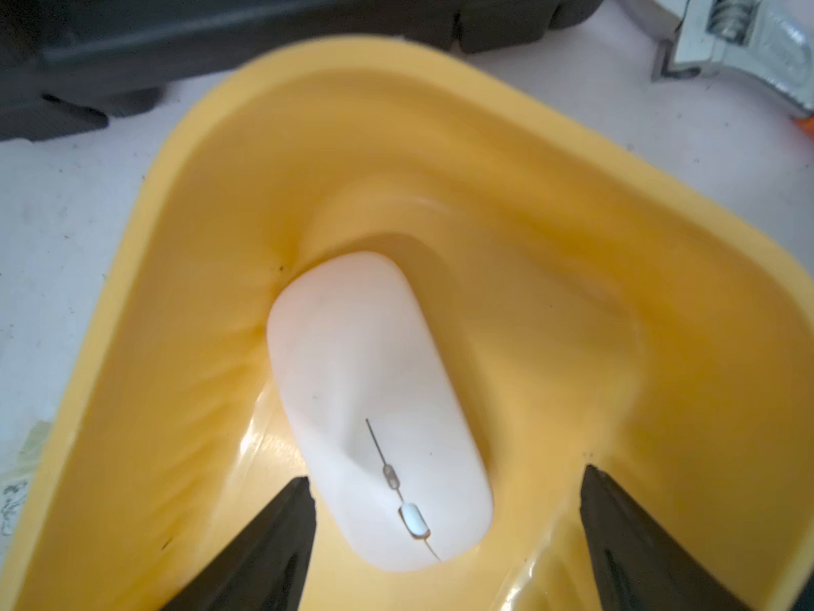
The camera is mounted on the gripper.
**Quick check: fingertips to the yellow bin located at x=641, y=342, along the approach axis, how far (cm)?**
Estimated 4.5 centimetres.

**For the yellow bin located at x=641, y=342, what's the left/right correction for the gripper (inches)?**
Maybe 2.8 inches right.

